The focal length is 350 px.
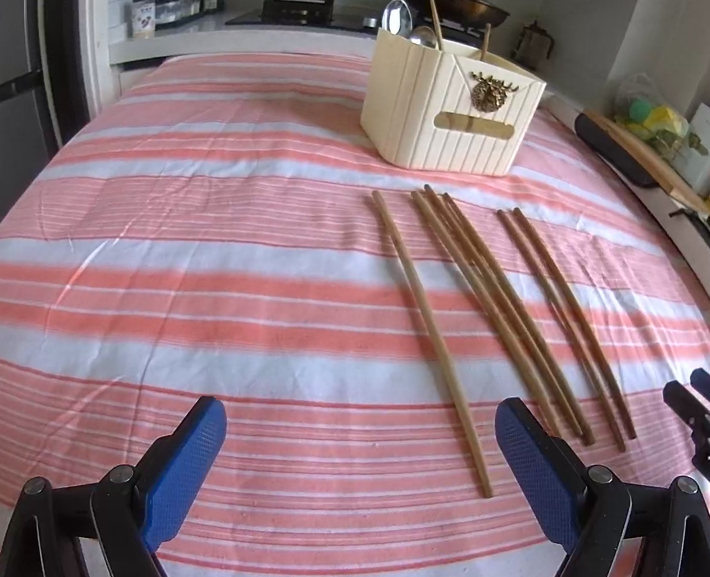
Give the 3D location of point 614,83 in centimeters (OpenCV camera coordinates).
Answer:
(75.3, -61.1, 67.8)

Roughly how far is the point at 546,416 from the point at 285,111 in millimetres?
400

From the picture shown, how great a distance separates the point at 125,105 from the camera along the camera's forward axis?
0.361 metres

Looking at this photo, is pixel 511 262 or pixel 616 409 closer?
pixel 616 409

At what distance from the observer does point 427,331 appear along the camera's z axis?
8.10 inches

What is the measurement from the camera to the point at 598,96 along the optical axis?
733 millimetres

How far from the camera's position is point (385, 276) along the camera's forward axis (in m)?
0.230

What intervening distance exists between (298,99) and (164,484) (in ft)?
1.485

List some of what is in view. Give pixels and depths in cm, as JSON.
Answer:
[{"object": "cream utensil box", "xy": [451, 111], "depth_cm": 28.7}]

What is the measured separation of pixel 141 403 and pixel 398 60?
13.09 inches

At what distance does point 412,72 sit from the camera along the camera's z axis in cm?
26.3

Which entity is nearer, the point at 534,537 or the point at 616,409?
the point at 534,537

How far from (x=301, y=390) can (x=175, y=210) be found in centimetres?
17.1

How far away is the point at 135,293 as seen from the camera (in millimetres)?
185

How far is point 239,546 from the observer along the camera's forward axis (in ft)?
0.367

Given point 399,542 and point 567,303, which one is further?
point 567,303

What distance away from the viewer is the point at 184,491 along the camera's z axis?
2.99 inches

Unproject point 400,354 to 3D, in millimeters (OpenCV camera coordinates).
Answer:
(26, 37, 192)
